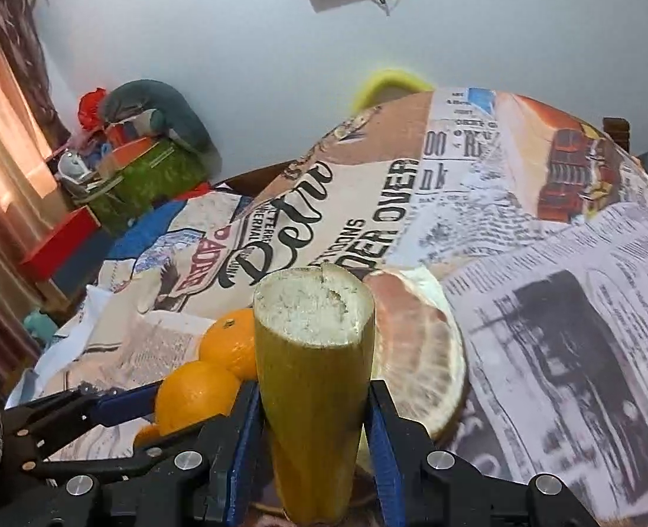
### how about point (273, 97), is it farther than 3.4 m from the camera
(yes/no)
no

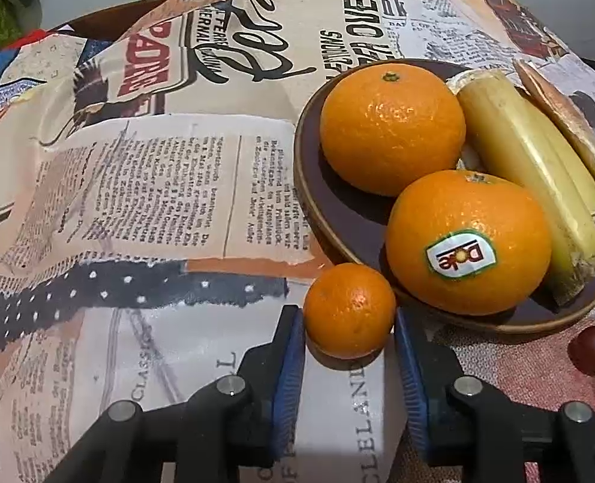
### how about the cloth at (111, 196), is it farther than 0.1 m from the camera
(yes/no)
yes

